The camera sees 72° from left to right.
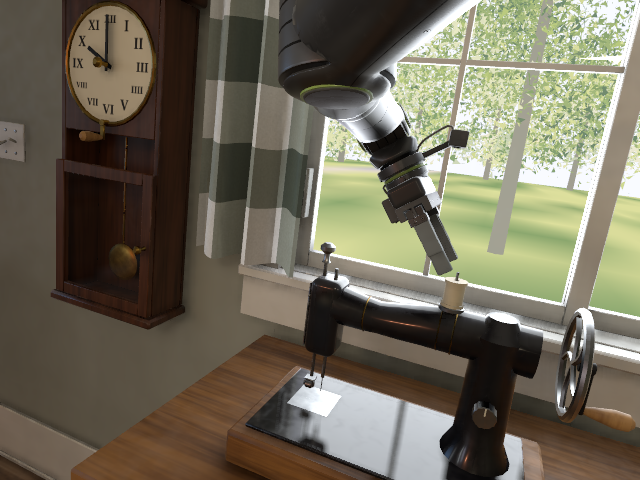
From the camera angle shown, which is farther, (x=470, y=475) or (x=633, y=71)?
(x=633, y=71)

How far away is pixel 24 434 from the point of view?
61.92 inches

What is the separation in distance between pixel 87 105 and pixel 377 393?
96.3 cm

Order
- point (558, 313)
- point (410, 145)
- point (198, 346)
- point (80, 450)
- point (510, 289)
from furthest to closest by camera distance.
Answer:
point (510, 289), point (80, 450), point (198, 346), point (558, 313), point (410, 145)

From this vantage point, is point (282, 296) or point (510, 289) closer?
point (282, 296)

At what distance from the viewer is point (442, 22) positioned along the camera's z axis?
0.784 ft

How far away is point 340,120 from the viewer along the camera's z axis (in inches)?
18.26

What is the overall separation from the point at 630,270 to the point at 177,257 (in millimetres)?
10398

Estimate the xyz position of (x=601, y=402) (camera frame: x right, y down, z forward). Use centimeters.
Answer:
(54.3, 31.3, 85.3)

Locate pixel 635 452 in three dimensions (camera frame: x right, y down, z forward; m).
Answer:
(0.578, 0.389, 0.810)

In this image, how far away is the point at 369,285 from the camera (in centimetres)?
103.4

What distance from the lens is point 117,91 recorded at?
41.57 inches

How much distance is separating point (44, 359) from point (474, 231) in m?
11.418

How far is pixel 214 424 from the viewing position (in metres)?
0.741

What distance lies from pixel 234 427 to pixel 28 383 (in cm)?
128.3

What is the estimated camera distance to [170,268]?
1155 millimetres

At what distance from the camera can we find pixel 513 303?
3.101 feet

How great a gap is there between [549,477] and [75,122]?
1270 mm

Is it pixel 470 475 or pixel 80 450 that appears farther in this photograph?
pixel 80 450

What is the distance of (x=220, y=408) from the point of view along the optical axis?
0.786 m

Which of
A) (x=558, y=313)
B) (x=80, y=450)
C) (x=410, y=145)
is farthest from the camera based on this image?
(x=80, y=450)

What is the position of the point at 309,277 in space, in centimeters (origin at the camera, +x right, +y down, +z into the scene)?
(-2.5, 8.9, 104.4)

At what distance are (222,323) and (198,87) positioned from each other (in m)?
0.614
